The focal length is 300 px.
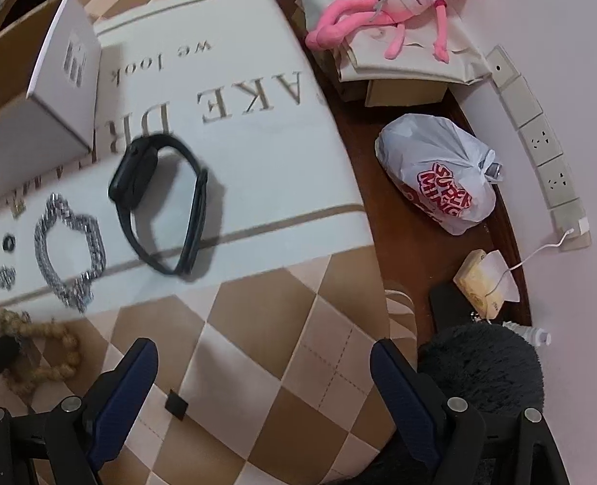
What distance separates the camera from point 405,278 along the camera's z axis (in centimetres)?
62.9

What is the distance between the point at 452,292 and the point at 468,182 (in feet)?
0.891

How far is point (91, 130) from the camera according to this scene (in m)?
0.154

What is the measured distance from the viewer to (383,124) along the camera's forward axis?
690 millimetres

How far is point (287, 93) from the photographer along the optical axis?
0.177m

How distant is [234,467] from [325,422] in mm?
60

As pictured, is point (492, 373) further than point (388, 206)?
No

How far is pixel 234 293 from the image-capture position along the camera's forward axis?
151 mm

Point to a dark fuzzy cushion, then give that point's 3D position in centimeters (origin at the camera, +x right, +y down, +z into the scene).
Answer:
(478,368), at (12.3, 7.9, 15.8)

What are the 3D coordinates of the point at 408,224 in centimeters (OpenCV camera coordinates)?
(25.2, -4.3, 64.9)

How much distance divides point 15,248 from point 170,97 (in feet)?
0.507

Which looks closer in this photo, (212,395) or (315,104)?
(212,395)

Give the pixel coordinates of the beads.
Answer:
(44, 353)

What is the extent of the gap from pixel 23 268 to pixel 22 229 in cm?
2.9

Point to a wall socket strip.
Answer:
(541, 136)

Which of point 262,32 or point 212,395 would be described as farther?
point 262,32

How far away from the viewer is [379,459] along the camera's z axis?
0.473 feet

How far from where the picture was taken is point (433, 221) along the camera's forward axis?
25.88 inches

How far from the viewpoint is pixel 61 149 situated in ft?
0.453

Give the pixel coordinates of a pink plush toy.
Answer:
(406, 6)

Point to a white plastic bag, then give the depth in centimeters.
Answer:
[440, 175], 49.9 centimeters

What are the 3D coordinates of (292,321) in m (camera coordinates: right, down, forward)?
(-0.003, 0.041, 0.152)
